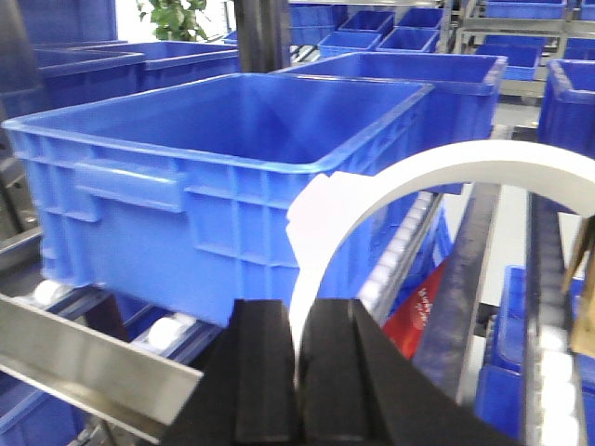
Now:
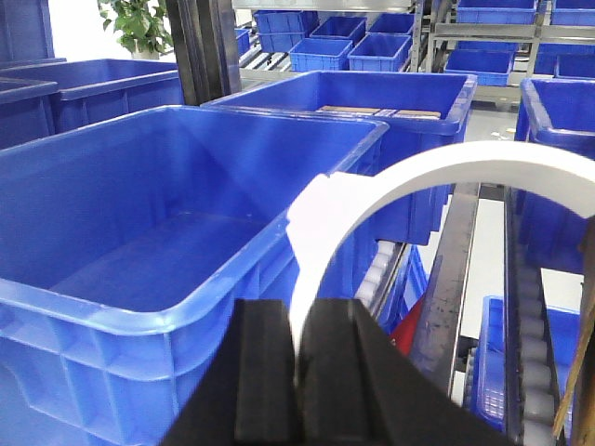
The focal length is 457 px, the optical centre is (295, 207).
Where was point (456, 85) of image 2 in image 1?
[488, 64]
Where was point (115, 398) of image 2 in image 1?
[269, 224]
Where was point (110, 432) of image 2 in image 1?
[258, 255]
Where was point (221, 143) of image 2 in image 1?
[286, 104]
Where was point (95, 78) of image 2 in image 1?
[158, 56]
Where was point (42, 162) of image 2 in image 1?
[155, 107]
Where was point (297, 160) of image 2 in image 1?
[351, 118]
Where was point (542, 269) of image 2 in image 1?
[560, 213]
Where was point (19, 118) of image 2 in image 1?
[114, 82]
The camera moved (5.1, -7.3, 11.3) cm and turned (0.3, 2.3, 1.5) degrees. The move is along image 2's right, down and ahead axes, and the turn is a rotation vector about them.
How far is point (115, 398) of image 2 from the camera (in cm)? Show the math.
Same point in image 1: (269, 224)
Lens distortion: small
Without the rotation = (269, 224) rotated by (-0.3, -2.3, -1.5) degrees = (251, 227)
Parallax in y = 227 − 398 = -171 px
Pixels from centre = 227 − 207 = 20 px
Depth = (focal length × move down − pixels from centre × move ahead) ÷ parallax = (457 × (-7.3) − 20 × 11.3) ÷ (-171) = (-3336.1 − 226) ÷ (-171) = -3562.1 ÷ (-171) = 20.8 cm
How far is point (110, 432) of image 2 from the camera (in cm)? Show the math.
Same point in image 1: (258, 255)
Lens distortion: small
Without the rotation = (258, 255) rotated by (-0.3, -2.3, -1.5) degrees = (241, 259)
Parallax in y = 259 − 432 = -173 px
Pixels from centre = 259 − 207 = 52 px
Depth = (focal length × move down − pixels from centre × move ahead) ÷ parallax = (457 × (-7.3) − 52 × 11.3) ÷ (-173) = (-3336.1 − 587.6) ÷ (-173) = -3923.7 ÷ (-173) = 22.7 cm
